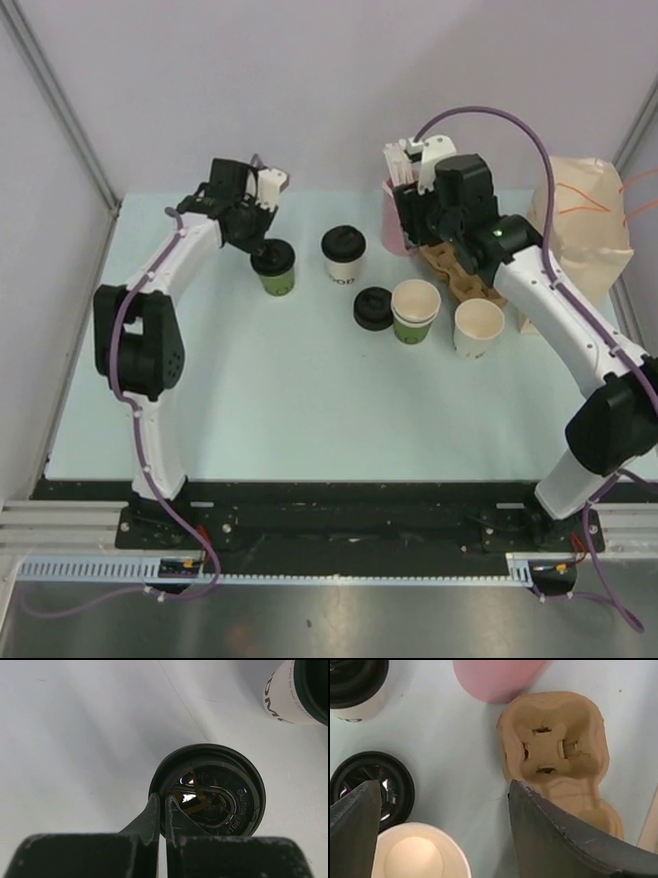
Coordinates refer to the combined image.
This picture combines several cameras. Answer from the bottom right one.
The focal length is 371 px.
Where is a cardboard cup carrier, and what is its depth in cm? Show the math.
Pixel: (556, 744)
Endpoints: (506, 779), (609, 760)
Size in the image = √((609 - 506)² + (779 - 760)²) = 105 px
Real size ≈ 10.5 cm
Depth = focal length · real size / size in the image = 371 · 10.5 / 105 = 37.1 cm
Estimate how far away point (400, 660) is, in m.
0.45
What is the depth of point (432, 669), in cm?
45.0
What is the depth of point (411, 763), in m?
0.42
